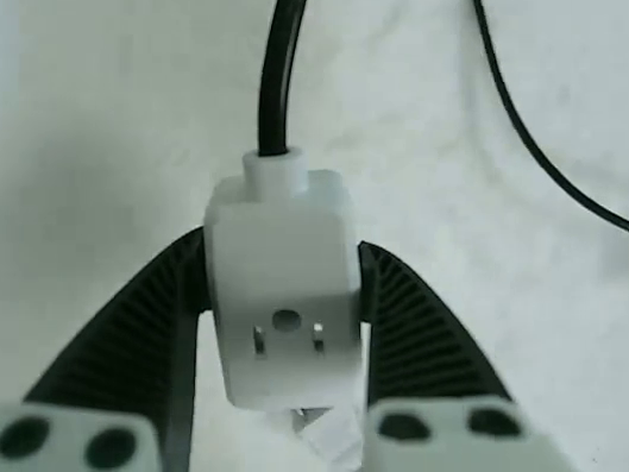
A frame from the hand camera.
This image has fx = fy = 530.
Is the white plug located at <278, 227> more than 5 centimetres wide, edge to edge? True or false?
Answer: False.
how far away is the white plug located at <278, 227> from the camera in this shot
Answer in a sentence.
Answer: Looking through the camera, the white plug located at <278, 227> is about 11 centimetres away.
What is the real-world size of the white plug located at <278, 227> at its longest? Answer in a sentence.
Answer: The longest measurement of the white plug located at <278, 227> is around 6 centimetres.
